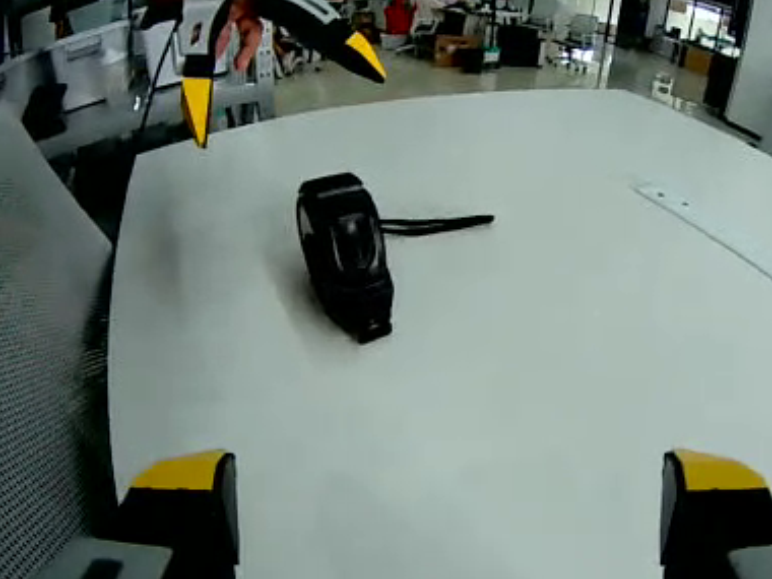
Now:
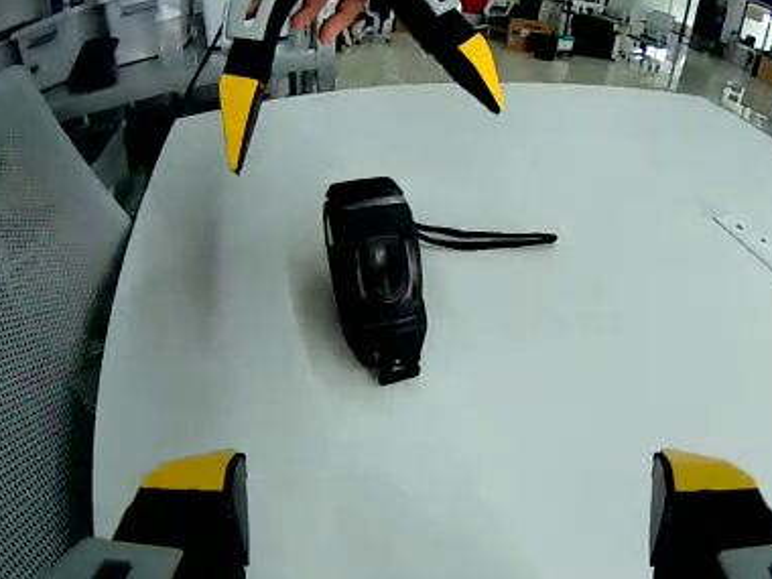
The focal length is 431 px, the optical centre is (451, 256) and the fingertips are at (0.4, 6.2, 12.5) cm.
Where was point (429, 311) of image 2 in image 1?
[394, 280]
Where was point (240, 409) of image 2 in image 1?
[235, 391]
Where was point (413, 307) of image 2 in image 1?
[381, 273]
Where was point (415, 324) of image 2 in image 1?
[384, 287]
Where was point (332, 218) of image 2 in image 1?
[306, 208]
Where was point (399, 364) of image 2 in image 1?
[374, 323]
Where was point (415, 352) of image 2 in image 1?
[386, 312]
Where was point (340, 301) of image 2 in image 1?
[316, 284]
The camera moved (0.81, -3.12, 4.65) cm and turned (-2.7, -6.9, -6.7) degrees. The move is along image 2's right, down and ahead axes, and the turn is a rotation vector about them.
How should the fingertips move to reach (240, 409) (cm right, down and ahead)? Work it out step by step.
Match in image 1: (235, 391)
Lens distortion: too large to triangulate
Depth by eye ≈ 20.1 cm
Right of the camera ≈ -11.3 cm
Down from the camera ≈ 8.2 cm
Offset = (right, down, depth) - fingertips = (-11.3, 8.2, 20.1) - (0.4, 6.2, 12.5) = (-11.7, 2.0, 7.6) cm
Between the fingers? no
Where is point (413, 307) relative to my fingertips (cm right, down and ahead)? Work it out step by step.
Match in image 1: (381, 273)
Lens distortion: small
With the camera's turn undone = (381, 273) rotated by (2.7, 6.9, 6.7) degrees = (433, 247)
Disparity in y = 247 - 307 = -60 px
Pixels from centre = 247 - 256 = -9 px
Depth = (focal length × move down - pixels from centre × move ahead) / disparity = (431 × (-3.12) - (-9) × 4.65) / (-60) = (-1344.72 - (-41.85)) / (-60) = -1302.87 / (-60) = 21.7 cm
Right of the camera = (x - centre x) × depth / focal length = (413 - 451) × 21.7 / 431 = -1.9 cm
Down from the camera = (y - centre y) × depth / focal length = (307 - 256) × 21.7 / 431 = 2.6 cm
Offset = (right, down, depth) - fingertips = (-1.9, 2.6, 21.7) - (0.4, 6.2, 12.5) = (-2.3, -3.6, 9.2) cm
Between the fingers? no
